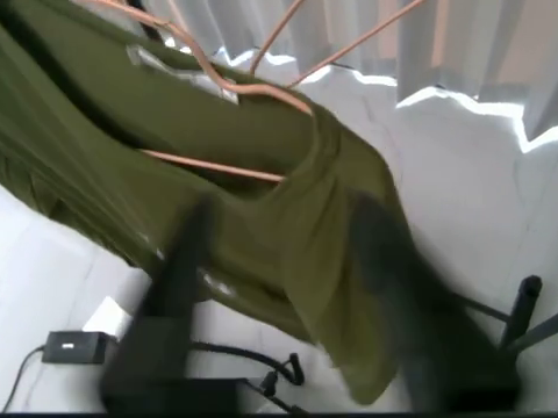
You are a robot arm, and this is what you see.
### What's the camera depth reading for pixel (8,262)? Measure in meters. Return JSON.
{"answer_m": 1.44}

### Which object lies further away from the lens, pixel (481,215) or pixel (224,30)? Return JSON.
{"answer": "pixel (224,30)"}

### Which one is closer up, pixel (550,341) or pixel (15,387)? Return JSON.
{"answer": "pixel (550,341)"}

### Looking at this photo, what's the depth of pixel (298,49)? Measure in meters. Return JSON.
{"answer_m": 1.43}

